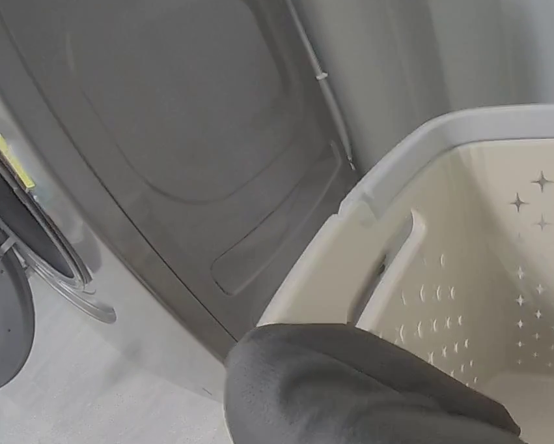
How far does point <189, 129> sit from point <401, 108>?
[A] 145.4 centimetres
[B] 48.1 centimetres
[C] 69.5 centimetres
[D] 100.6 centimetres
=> [B] 48.1 centimetres
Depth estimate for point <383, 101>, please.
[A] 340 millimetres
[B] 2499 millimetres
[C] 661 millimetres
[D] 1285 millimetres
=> [C] 661 millimetres
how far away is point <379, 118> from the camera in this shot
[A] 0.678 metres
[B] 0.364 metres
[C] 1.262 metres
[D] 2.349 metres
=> [A] 0.678 metres
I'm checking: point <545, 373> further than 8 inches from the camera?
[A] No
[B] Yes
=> [B] Yes
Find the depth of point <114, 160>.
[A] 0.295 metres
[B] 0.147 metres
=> [A] 0.295 metres
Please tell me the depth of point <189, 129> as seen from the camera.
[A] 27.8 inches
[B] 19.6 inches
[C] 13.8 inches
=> [C] 13.8 inches
